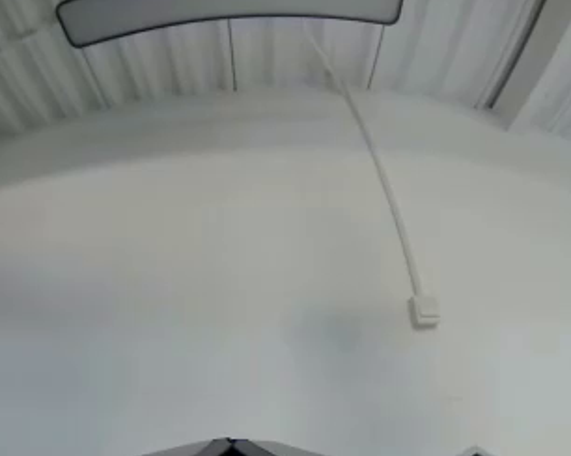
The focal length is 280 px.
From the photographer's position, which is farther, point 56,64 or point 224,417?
point 56,64

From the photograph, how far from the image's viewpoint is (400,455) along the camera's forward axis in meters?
0.581

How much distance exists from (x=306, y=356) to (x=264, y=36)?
137.7cm

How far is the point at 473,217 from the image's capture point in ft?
3.536

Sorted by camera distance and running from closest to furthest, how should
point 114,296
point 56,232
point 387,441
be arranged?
point 387,441 → point 114,296 → point 56,232

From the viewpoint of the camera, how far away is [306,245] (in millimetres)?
926

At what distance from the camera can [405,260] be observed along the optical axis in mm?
929

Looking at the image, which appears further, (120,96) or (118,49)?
(120,96)

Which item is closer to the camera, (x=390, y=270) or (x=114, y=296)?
(x=114, y=296)

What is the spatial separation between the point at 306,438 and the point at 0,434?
3.220 feet

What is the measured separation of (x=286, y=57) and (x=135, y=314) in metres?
1.352

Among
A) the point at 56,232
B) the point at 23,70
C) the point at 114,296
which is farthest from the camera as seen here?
the point at 23,70

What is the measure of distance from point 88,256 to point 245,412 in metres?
0.752

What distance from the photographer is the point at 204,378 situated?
654mm

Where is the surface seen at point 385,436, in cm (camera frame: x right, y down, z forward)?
(28.9, 52.5, 60.8)

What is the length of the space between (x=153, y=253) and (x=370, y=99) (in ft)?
4.254

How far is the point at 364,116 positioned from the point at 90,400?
1592mm

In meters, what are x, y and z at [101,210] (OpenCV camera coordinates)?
(-0.701, -0.099, 0.964)

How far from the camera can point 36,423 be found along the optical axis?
19.61 inches

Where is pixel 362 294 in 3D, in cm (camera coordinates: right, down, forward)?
(23.9, 19.3, 84.3)

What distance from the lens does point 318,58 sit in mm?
1390

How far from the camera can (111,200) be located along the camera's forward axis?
3.259ft

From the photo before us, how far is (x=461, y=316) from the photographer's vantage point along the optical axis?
833mm
